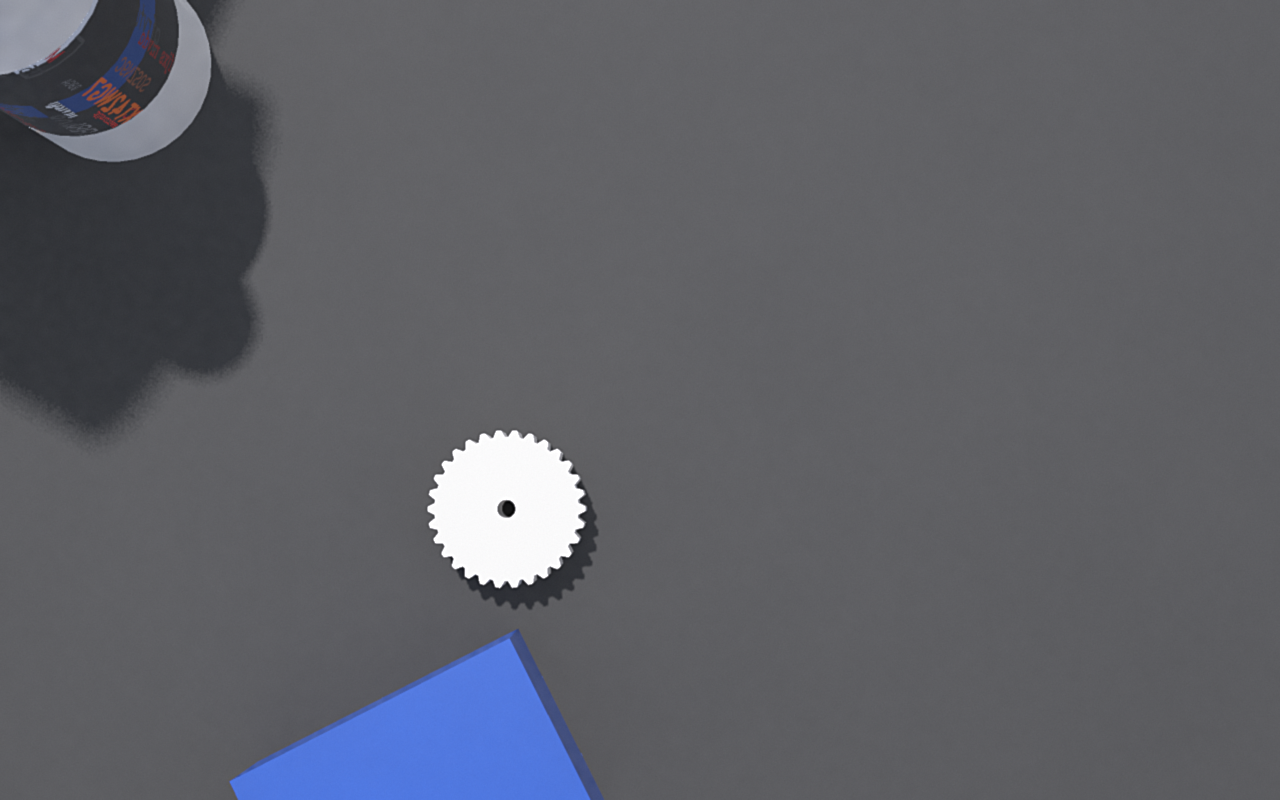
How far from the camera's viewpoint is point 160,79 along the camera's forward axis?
521mm

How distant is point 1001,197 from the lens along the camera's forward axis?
0.566 m

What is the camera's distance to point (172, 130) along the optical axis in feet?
1.830

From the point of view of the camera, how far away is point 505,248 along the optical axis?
1.852 feet

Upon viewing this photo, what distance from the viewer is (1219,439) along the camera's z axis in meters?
0.562

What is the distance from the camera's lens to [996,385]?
563mm

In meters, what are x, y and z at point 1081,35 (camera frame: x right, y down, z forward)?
(0.137, -0.113, 0.568)

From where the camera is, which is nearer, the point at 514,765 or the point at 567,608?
the point at 514,765

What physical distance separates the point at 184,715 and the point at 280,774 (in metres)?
0.055

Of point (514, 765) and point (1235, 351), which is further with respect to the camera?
point (1235, 351)

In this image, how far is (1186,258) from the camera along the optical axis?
1.853 ft

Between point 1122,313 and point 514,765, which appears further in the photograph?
point 1122,313

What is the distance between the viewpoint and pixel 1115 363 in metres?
0.563

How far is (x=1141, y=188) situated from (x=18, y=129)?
34.7cm

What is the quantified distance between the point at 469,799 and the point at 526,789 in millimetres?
16

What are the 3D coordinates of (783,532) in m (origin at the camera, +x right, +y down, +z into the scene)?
(0.044, 0.040, 0.560)

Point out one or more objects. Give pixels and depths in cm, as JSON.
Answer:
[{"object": "gear", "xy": [484, 520], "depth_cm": 54.0}]

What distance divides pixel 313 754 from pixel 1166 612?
25.8 cm
